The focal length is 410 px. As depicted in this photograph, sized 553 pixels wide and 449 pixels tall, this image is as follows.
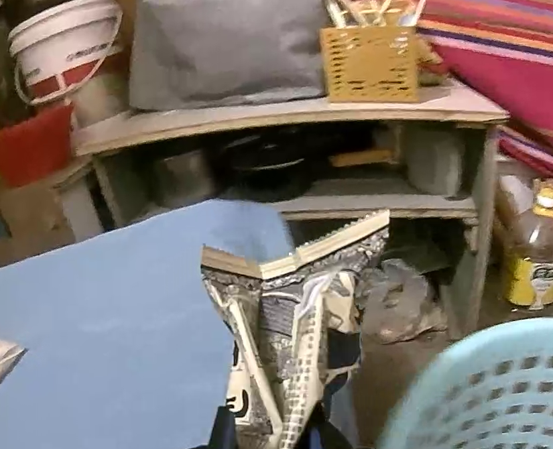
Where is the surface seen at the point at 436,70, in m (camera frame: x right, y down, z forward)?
(0.333, -0.341, 0.791)

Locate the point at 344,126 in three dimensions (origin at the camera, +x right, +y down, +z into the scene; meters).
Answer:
(0.145, -0.214, 0.870)

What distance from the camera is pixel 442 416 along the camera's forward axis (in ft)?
0.74

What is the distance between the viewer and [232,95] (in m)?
0.79

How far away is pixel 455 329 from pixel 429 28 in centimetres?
71.1

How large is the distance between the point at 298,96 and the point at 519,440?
2.125ft

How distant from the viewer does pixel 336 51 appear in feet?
2.13

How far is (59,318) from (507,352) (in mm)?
383

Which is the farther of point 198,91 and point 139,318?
point 198,91

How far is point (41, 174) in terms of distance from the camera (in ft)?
2.52

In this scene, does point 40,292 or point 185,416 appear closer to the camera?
point 185,416

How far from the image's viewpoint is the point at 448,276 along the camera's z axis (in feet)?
3.08

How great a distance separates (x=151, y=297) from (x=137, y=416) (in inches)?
5.29

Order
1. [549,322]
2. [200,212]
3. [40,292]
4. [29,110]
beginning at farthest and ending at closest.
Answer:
[29,110] > [200,212] > [40,292] > [549,322]

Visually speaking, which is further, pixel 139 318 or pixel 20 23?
pixel 20 23

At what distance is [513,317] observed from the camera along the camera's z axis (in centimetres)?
91.1

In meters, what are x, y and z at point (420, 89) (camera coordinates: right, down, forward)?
(0.280, -0.278, 0.757)

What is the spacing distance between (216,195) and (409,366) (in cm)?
57.5

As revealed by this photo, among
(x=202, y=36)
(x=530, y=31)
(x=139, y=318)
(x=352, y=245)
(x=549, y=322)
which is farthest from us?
(x=530, y=31)

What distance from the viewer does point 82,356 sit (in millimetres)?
299

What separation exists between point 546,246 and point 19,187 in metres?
1.21

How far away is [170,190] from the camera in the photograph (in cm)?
89.0

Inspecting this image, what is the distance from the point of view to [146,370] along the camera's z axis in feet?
0.90
